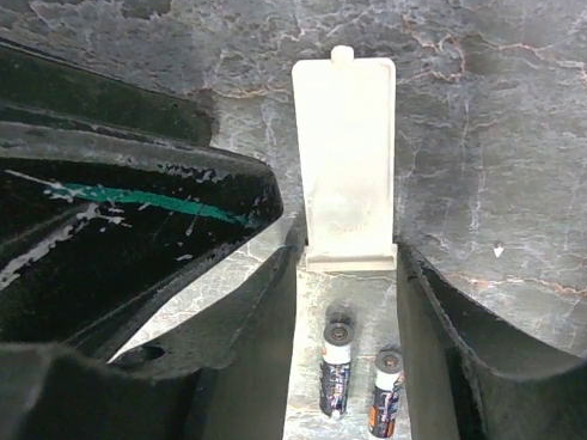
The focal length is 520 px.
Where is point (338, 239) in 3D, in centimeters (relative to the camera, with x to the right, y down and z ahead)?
(1.3, 0.6, 14.7)

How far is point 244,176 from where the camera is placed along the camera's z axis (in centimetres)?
9.4

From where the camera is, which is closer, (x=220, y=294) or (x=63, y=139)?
(x=63, y=139)

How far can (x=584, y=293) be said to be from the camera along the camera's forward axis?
0.152 m

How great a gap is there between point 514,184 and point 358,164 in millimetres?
43

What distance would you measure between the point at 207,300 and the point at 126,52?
0.080 meters

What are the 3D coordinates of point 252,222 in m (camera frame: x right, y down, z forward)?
(-0.007, 0.001, 0.102)

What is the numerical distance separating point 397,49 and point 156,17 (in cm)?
5.4

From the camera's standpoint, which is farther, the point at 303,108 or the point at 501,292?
the point at 501,292

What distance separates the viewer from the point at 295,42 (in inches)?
4.56

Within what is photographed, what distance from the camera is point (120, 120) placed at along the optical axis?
0.111 m

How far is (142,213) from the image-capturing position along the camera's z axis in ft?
0.280

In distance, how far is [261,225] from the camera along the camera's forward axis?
10.3 centimetres

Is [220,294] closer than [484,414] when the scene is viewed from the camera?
No

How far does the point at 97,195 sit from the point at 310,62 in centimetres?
6.0

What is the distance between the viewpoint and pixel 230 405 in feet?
0.230

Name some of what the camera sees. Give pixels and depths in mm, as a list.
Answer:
- batteries [335, 367]: 168 mm
- white battery cover [347, 162]: 131 mm

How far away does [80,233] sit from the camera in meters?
0.081
